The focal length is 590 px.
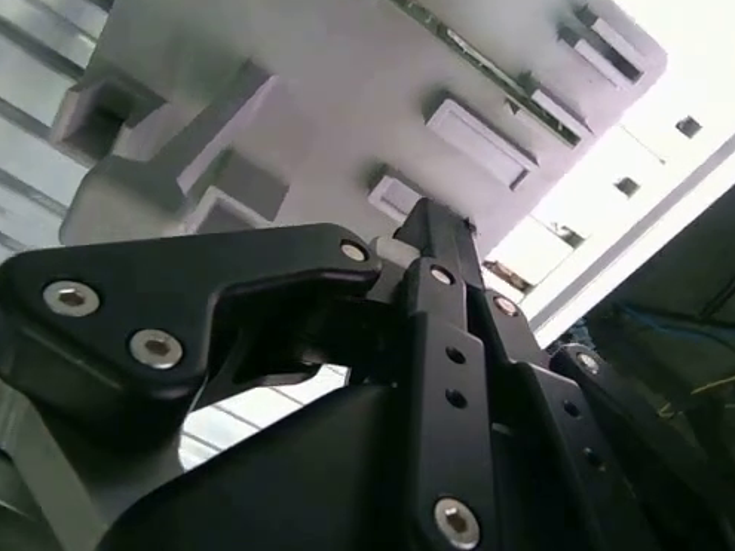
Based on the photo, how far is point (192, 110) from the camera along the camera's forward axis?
0.289 m

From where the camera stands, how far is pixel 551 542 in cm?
7.7

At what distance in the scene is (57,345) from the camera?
0.229ft

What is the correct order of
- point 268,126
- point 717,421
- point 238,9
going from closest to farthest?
point 238,9 < point 268,126 < point 717,421

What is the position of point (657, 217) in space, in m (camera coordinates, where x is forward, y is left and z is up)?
(0.307, -0.155, 0.031)

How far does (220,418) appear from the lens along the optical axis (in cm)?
41.7

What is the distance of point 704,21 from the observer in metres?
0.253

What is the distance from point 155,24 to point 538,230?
215 mm

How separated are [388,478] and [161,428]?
29 millimetres

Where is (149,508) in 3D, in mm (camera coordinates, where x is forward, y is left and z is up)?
(61, 22, -24)

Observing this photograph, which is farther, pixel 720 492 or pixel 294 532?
pixel 720 492

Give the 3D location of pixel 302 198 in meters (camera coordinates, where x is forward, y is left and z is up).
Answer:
(0.309, 0.034, 0.040)

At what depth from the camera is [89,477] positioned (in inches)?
2.74

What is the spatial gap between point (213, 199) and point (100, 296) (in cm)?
19.9

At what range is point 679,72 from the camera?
265mm

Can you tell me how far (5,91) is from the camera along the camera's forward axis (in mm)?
299

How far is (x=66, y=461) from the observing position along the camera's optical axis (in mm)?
70

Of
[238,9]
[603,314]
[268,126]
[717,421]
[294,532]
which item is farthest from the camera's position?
[717,421]

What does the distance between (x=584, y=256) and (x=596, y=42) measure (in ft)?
0.413

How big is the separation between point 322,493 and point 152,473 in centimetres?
2.1

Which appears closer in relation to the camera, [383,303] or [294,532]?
[294,532]

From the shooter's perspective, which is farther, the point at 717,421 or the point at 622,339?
the point at 717,421
